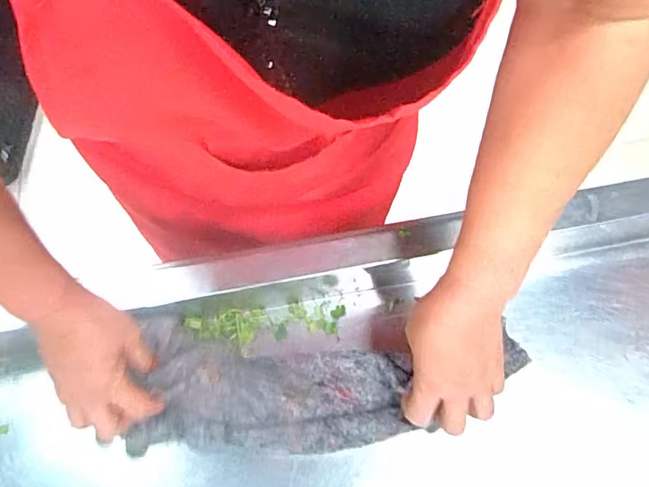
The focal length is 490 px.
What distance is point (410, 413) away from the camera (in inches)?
17.35

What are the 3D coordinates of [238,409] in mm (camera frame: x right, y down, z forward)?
(-75, 145, 431)

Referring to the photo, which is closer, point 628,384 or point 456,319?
point 456,319

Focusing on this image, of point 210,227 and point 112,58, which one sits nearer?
point 112,58

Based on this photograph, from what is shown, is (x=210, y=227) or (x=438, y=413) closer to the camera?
(x=438, y=413)

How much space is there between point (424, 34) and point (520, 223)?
21.5cm

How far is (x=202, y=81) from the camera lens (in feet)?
0.680

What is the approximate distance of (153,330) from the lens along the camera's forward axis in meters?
0.453

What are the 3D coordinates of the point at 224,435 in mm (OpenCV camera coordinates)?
(-88, 167, 430)

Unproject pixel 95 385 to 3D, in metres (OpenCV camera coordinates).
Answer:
(-0.189, 0.117, 0.400)

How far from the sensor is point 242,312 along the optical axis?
51.3 cm

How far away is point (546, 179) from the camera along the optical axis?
0.340 meters

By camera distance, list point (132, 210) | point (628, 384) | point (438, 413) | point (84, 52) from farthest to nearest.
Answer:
point (132, 210)
point (628, 384)
point (438, 413)
point (84, 52)

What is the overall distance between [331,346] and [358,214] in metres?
0.258

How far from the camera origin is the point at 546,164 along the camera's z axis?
335 millimetres

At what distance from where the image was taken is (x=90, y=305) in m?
0.395

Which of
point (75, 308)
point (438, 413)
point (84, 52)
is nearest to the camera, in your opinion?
point (84, 52)

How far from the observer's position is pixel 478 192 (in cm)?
37.2

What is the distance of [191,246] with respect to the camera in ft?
2.098

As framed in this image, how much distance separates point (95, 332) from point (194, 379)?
0.305 ft

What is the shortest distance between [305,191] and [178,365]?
242 mm

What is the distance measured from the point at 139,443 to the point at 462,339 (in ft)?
0.990

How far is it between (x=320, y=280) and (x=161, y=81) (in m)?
0.356
